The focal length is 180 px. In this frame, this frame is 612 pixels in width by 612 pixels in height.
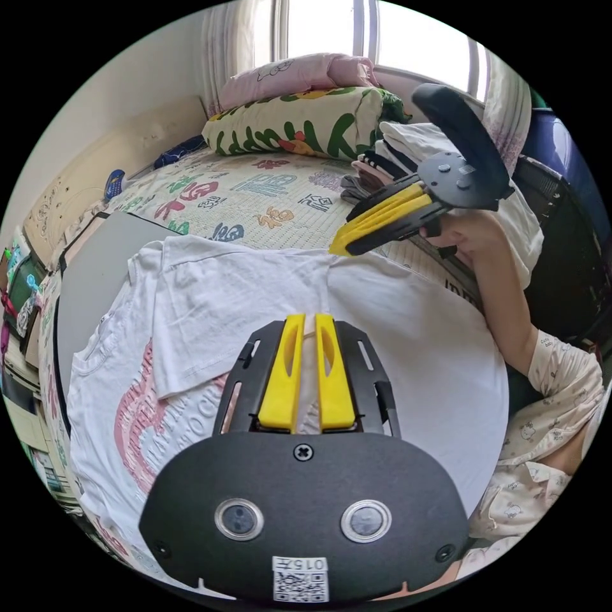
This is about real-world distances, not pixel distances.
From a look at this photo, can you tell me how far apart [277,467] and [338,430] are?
0.03m

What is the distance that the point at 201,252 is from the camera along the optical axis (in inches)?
10.12

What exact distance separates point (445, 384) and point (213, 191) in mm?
664

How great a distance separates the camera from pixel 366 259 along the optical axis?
26.1 centimetres

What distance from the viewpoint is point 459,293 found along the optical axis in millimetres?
245

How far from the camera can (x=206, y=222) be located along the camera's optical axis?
32.2 centimetres

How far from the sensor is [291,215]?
1.069 ft

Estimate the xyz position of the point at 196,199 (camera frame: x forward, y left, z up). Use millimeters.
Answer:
(383, 312, 314)

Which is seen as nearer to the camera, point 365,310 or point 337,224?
point 365,310

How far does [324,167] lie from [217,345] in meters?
0.63

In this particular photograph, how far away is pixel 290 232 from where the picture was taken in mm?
298

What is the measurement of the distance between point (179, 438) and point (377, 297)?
0.973 feet

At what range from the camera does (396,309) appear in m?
0.22

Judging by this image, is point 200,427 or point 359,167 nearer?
point 200,427

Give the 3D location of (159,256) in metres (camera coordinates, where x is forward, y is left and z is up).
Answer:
(0.243, 0.266, 0.099)

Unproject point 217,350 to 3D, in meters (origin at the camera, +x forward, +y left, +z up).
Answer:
(0.185, 0.104, -0.043)

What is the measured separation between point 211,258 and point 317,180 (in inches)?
14.60

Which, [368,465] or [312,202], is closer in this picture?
[368,465]

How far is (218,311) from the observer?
8.23 inches

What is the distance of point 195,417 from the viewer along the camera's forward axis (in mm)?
150

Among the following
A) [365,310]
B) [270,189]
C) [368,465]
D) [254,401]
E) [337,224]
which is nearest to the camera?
[368,465]

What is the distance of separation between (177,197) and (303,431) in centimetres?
66.5

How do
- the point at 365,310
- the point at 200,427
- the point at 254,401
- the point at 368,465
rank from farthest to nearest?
the point at 365,310
the point at 200,427
the point at 254,401
the point at 368,465
